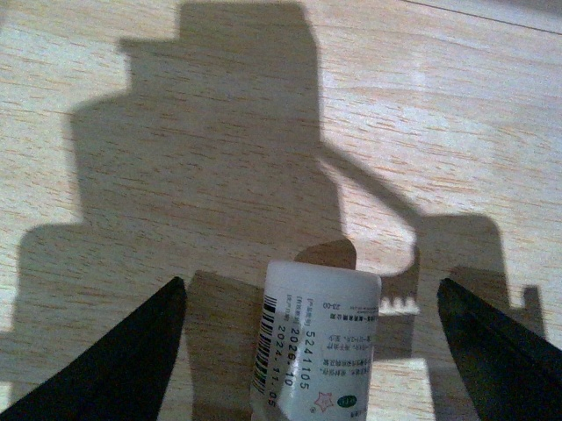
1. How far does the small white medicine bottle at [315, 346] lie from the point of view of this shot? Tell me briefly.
About 8.0cm.
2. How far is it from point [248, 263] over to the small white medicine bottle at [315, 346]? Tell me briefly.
Looks like 3.5cm.
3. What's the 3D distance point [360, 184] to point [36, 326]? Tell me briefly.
Close to 10.5cm.
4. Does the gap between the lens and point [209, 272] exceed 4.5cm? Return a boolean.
True
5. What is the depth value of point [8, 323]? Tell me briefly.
Maybe 9.8cm.
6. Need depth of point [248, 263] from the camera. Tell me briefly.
About 10.6cm from the camera.
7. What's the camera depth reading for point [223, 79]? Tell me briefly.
Depth: 11.2cm.
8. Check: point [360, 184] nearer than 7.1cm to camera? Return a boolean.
False
